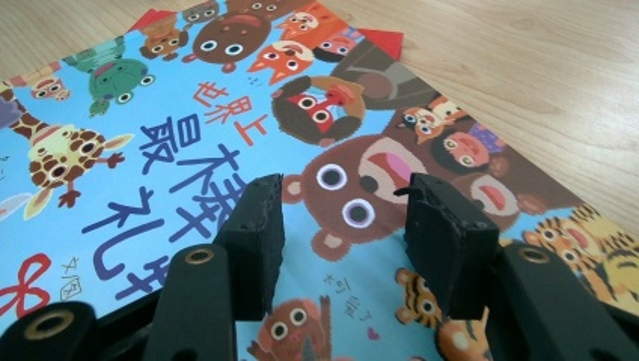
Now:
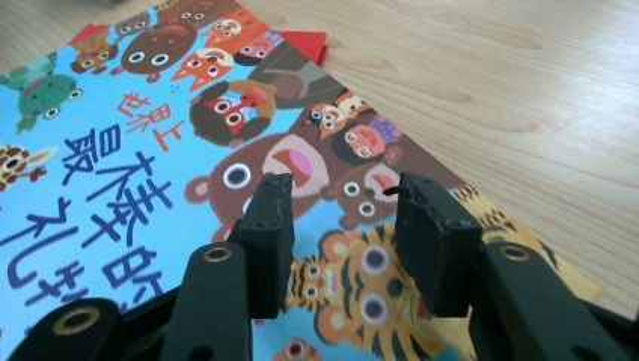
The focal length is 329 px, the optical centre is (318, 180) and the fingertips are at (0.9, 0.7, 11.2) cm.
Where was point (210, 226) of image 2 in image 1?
[308, 229]
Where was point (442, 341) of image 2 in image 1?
out of view
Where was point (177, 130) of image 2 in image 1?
[260, 124]
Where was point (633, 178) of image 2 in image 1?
out of view
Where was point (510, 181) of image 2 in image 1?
[611, 200]
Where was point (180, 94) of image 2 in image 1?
[259, 86]
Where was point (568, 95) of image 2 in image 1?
out of view
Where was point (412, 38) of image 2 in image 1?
[490, 44]
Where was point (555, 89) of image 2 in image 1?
out of view
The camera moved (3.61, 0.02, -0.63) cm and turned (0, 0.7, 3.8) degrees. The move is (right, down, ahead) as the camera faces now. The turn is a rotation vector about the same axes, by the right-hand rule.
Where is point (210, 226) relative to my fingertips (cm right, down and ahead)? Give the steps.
In image 1: (308, 229)
Lens distortion: small
Corrected for the turn = (308, 229) rotated by (0, -0.7, -3.8) degrees = (307, 230)
Shift in x = 307 - 210 = 97 px
Pixels from centre = 307 - 318 = -11 px
Depth = (focal length × move right - pixels from centre × move ahead) / shift = (329 × 3.61 - (-11) × (-0.63)) / 97 = (1187.69 - 6.93) / 97 = 1180.76 / 97 = 12.2 cm
Right of the camera = (x - centre x) × depth / focal length = (210 - 318) × 12.2 / 329 = -4.0 cm
Down from the camera = (y - centre y) × depth / focal length = (226 - 180) × 12.2 / 329 = 1.7 cm
Offset = (right, down, depth) - fingertips = (-4.0, 1.7, 12.2) - (0.9, 0.7, 11.2) = (-4.9, 1.0, 1.0) cm
Would the fingertips close on that exact spot? maybe
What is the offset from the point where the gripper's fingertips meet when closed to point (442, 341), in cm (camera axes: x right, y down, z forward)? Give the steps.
In image 1: out of view, so can't triangulate
Depth by eye ≈ 9.2 cm
Right of the camera = (x - centre x) × depth / focal length = (442 - 318) × 9.2 / 329 = 3.5 cm
Down from the camera = (y - centre y) × depth / focal length = (341 - 180) × 9.2 / 329 = 4.5 cm
Offset = (right, down, depth) - fingertips = (3.5, 4.5, 9.2) - (0.9, 0.7, 11.2) = (2.6, 3.8, -2.0) cm
Would the fingertips close on that exact spot? no
